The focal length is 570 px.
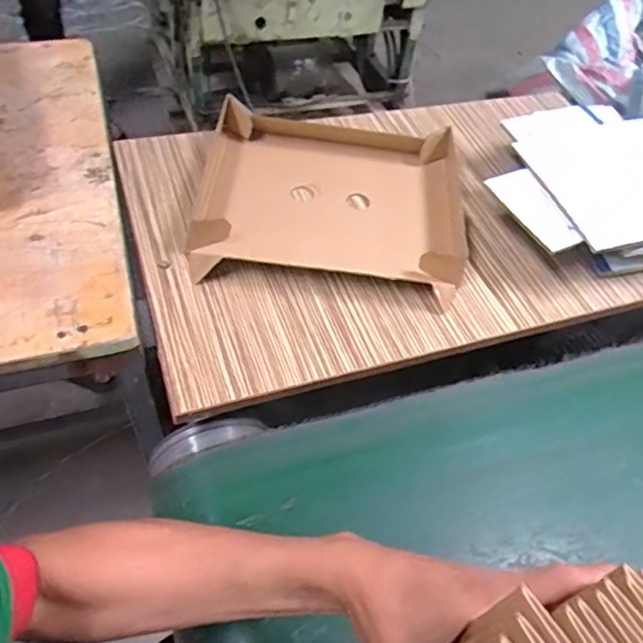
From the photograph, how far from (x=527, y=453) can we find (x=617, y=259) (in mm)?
261

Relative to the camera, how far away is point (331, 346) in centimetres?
58.5

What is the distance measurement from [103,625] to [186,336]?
0.904 ft

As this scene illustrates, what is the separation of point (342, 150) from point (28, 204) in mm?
395

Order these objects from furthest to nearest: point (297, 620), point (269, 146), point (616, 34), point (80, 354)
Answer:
point (616, 34)
point (269, 146)
point (80, 354)
point (297, 620)

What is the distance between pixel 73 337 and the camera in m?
0.520

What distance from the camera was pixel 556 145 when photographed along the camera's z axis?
0.737m

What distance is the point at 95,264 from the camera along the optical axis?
0.584 m

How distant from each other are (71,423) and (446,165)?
0.834 m

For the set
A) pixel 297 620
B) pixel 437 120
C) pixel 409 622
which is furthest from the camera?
pixel 437 120

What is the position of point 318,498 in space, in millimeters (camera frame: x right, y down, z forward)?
(-2, 162, 526)

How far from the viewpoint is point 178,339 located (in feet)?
1.894

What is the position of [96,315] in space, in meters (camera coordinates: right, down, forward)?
(-0.212, -0.006, 0.540)

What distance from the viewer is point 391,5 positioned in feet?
5.464

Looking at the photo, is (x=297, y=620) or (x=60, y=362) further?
(x=60, y=362)

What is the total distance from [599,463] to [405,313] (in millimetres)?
250

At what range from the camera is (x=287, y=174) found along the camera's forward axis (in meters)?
0.739

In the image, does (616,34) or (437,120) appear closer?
(437,120)

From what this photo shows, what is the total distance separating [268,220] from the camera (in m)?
0.690

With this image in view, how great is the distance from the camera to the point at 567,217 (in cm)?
65.2

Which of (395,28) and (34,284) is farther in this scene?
(395,28)

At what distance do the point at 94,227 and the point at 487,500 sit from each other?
486mm

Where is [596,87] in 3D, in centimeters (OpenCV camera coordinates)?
(100.9, -85.9, 209.4)
